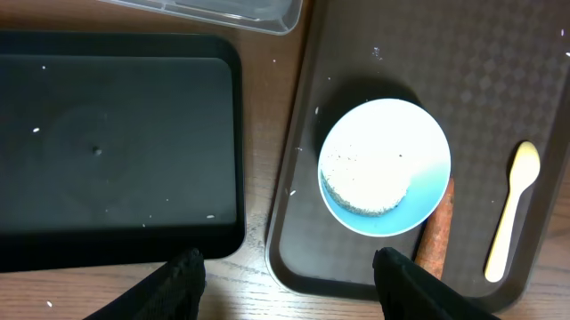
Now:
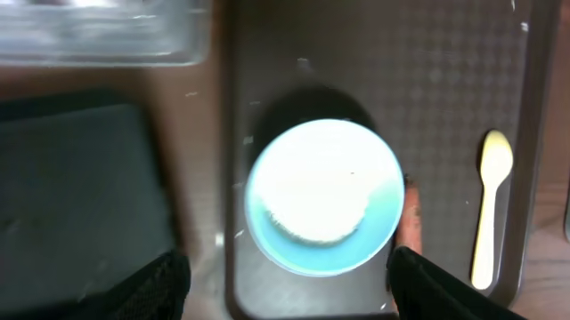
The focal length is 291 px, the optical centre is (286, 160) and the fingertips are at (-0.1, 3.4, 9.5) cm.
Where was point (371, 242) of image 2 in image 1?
[409, 217]
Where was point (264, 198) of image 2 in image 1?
[323, 163]
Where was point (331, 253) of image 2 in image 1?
[372, 222]
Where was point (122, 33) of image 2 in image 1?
out of view
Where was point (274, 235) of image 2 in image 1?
[329, 197]
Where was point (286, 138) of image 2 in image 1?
[357, 112]
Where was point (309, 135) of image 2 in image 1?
[378, 113]
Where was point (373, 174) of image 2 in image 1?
[421, 158]
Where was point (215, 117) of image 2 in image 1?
[292, 85]
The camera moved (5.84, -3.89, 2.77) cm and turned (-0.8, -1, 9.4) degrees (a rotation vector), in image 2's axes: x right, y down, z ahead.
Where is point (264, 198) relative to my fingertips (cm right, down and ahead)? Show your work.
Match in image 1: (323, 163)
Lens distortion: small
Corrected for the turn = (323, 163) rotated by (0.8, 1, -9.4) degrees = (328, 152)
Parallax in x = 328 - 264 = 64 px
Pixels from centre = 328 - 286 = 42 px
Depth = (focal length * move right - pixels from centre * move ahead) / parallax = (291 * 5.84 - 42 * 2.77) / 64 = (1699.44 - 116.34) / 64 = 1583.1 / 64 = 24.7 cm
Right of the camera = (x - centre x) * depth / focal length = (264 - 286) * 24.7 / 291 = -1.9 cm
Down from the camera = (y - centre y) * depth / focal length = (198 - 160) * 24.7 / 291 = 3.2 cm
From the fingertips = (right, down, depth) - fingertips = (-1.9, 3.2, 24.7) - (-0.1, 3.4, 9.5) = (-1.8, -0.2, 15.2) cm
Between the fingers? no
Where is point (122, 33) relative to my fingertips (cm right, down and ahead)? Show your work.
Match in image 1: out of view, so can't triangulate
Depth by eye ~ 22.3 cm
Right of the camera ~ -12.8 cm
Down from the camera ~ -9.9 cm
From the fingertips = (right, down, depth) - fingertips = (-12.8, -9.9, 22.3) - (-0.1, 3.4, 9.5) = (-12.7, -13.3, 12.8) cm
Between the fingers? no
